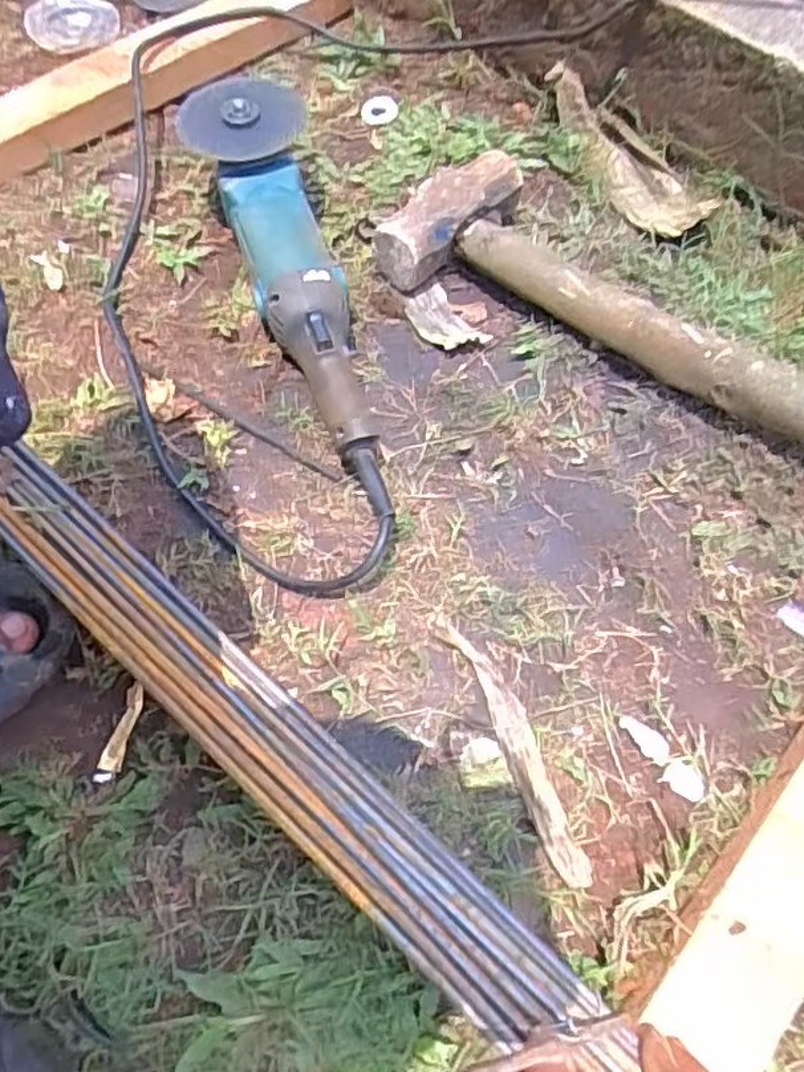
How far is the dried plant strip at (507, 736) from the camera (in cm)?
43.6
